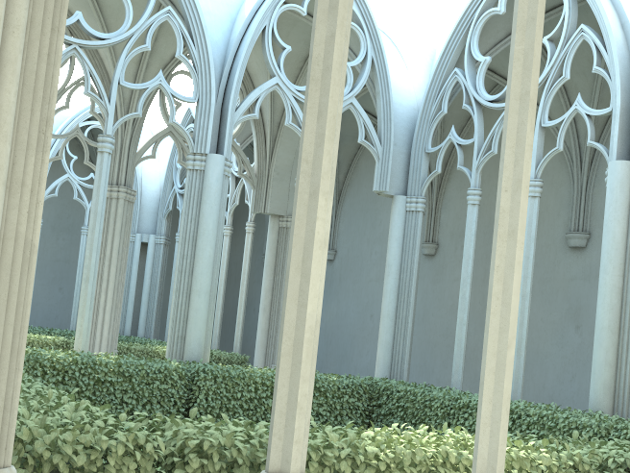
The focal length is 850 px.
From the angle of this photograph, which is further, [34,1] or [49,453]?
[49,453]

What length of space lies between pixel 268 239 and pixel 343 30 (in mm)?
14644

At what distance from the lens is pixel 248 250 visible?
2036 cm

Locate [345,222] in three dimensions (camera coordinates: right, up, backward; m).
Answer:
(0.86, 0.39, -24.70)

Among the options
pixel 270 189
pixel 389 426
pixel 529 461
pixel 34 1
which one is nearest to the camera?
pixel 34 1

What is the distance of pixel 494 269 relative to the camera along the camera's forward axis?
479cm

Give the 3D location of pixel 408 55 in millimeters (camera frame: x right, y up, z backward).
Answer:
(1746, 3394, -16358)

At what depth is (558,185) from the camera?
1787cm

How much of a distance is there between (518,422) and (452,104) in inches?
432

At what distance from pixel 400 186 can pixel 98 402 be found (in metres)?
6.66

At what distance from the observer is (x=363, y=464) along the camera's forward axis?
471 centimetres

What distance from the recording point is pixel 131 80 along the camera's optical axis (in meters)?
16.9

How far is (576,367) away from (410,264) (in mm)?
4444

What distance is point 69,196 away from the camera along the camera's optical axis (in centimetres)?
2917

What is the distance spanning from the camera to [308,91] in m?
4.23

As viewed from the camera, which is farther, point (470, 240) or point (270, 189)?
point (270, 189)

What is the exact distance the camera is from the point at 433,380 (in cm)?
2026

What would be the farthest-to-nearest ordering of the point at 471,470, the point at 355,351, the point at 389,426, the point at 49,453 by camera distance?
1. the point at 355,351
2. the point at 389,426
3. the point at 471,470
4. the point at 49,453

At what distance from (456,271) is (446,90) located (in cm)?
650

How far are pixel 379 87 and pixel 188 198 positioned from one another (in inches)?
159

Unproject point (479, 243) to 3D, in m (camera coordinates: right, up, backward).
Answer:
(3.72, -0.17, -19.63)

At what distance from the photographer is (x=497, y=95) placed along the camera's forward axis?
13.5 m

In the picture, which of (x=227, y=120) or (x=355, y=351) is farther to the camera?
(x=355, y=351)
